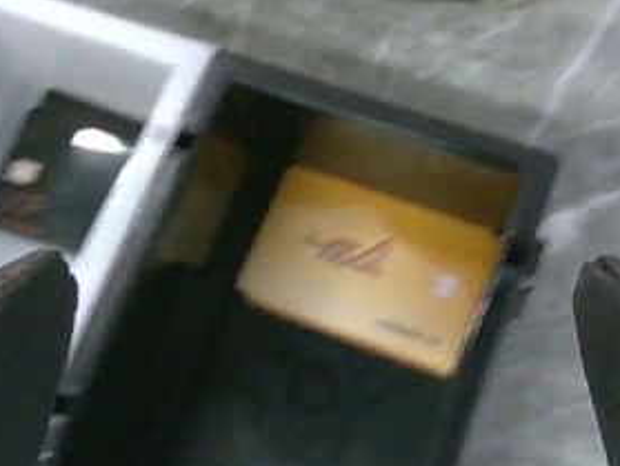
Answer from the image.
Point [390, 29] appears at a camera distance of 37.2 centimetres.
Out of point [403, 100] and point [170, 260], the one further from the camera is point [403, 100].
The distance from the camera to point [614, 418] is 11.6 centimetres.
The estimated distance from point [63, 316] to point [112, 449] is 17.2 centimetres.
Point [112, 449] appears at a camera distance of 30.2 centimetres.
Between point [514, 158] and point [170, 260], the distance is 11.7 centimetres.
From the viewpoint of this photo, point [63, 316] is 14.2 centimetres away.
